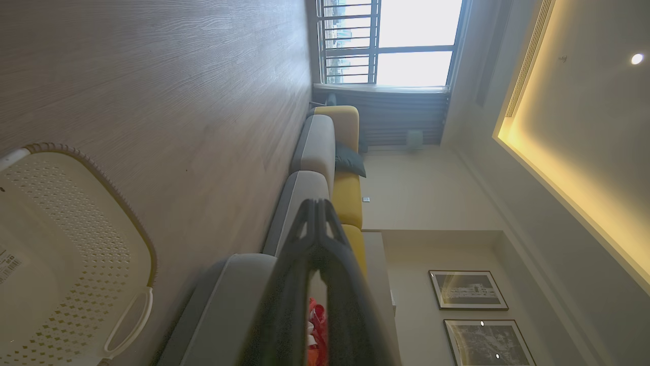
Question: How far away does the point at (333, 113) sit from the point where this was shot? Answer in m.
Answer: 3.10 meters, roughly.

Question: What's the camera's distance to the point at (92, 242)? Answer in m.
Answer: Its depth is about 0.41 meters.

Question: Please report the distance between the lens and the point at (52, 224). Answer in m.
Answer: The point at (52, 224) sits about 0.38 meters away.

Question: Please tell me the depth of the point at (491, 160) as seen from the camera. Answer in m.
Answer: Roughly 3.45 meters from the viewpoint.

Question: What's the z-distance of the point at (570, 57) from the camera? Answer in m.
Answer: The point at (570, 57) sits about 2.39 meters away.

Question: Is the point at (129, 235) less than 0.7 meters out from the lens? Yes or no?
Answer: yes

